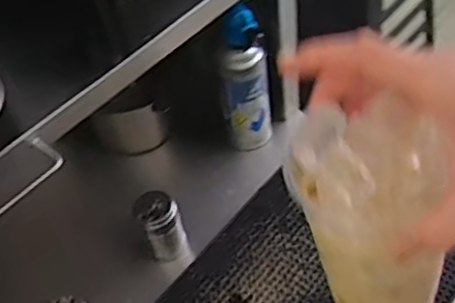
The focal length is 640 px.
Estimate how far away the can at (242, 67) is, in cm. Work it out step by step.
Edge pixels: (238, 2), (250, 150)
Actual size ≈ 20.1 cm
Size in the image = √((250 - 238)² + (150 - 2)²) = 148 px
Distance = focal length × actual size / size in the image = 640 × 20.1 / 148 = 86.9 cm
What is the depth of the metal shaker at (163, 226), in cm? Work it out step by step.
Edge pixels: (145, 192), (180, 257)
Actual size ≈ 9.3 cm
Size in the image = √((180 - 145)² + (257 - 192)²) = 74 px
Distance = focal length × actual size / size in the image = 640 × 9.3 / 74 = 80.4 cm
